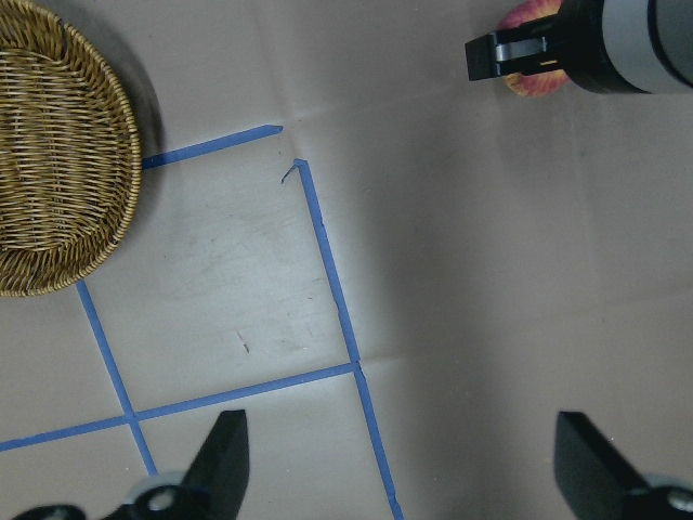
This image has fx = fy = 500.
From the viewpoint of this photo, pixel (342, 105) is 43.8 cm away.
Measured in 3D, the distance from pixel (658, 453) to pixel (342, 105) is 46.2 cm.
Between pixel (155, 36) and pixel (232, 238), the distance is 18.5 cm.
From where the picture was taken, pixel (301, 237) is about 46.3 cm away.
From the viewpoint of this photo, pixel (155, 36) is 42.9 cm away.
